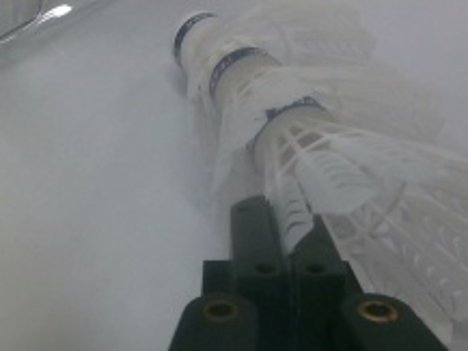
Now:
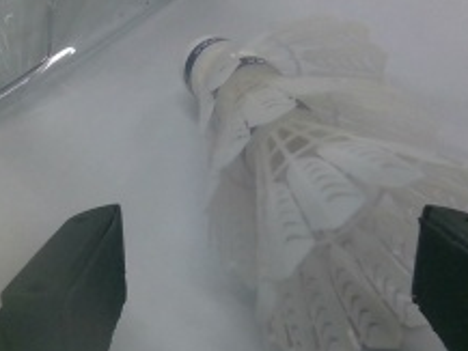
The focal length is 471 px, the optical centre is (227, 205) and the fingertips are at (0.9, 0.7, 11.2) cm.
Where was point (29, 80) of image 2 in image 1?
[17, 36]
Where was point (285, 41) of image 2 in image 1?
[277, 21]
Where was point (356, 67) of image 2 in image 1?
[345, 52]
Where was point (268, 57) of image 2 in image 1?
[260, 36]
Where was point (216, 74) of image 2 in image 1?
[208, 49]
